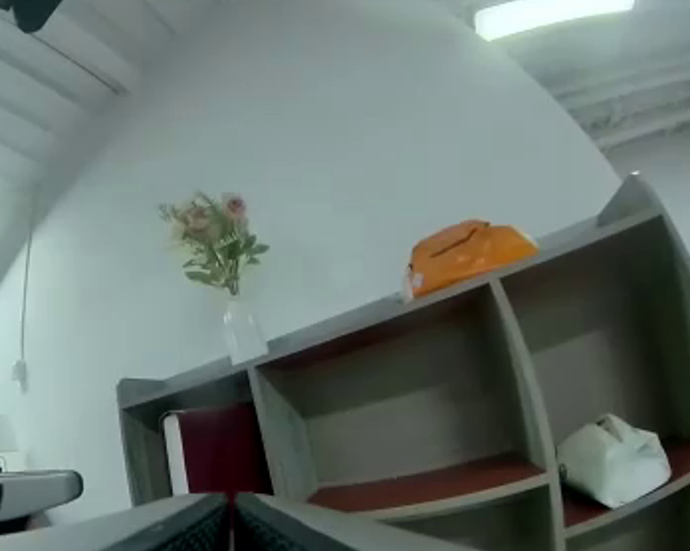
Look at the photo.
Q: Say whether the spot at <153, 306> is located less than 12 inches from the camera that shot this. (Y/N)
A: N
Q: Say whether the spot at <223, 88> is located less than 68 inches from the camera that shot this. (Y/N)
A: Y
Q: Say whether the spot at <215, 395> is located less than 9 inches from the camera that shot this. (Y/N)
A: N
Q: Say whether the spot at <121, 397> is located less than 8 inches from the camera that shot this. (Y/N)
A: N
